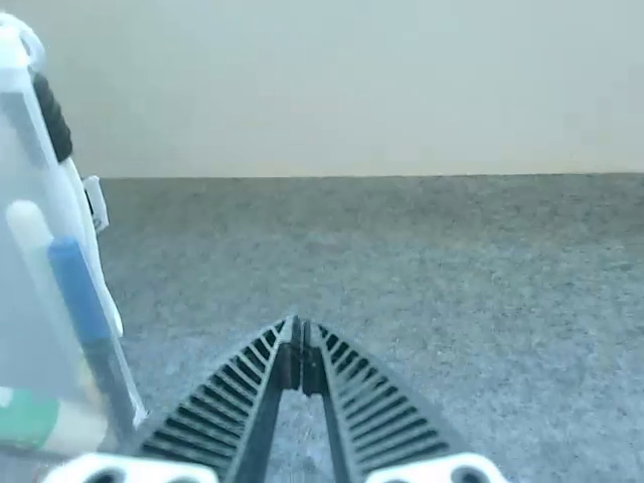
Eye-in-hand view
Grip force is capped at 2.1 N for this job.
what depth is pixel [341, 253] at
(Unit: millimetres) Roughly 374 mm.
If I'm looking through this camera, how far away is pixel [170, 369] in millimetres? Roughly 290 mm.
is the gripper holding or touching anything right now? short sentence No, the jaws are closed together with nothing visible between them.
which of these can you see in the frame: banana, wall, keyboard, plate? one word Wall
Estimate depth: the pale wall at [352, 81]. (Unit: millimetres) Roughly 431 mm.
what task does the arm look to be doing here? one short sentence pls No clear task is under way; the closed gripper is just over a mostly bare grey surface.
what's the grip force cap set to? 2.1 N
Depth of pixel [234, 181] from the viewer in millimetres? Roughly 504 mm.
